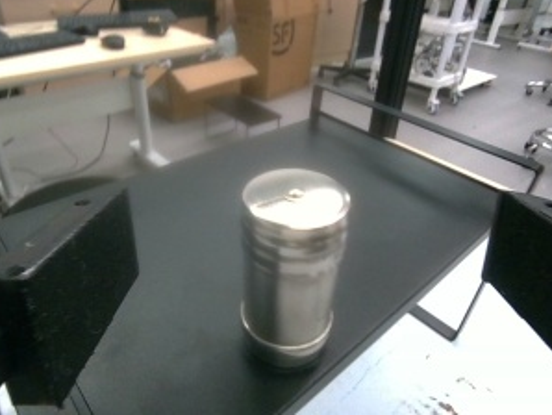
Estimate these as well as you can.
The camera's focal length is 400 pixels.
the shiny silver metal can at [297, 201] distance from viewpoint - 145 mm
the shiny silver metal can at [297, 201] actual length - 85 mm
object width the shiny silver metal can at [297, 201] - 35 mm
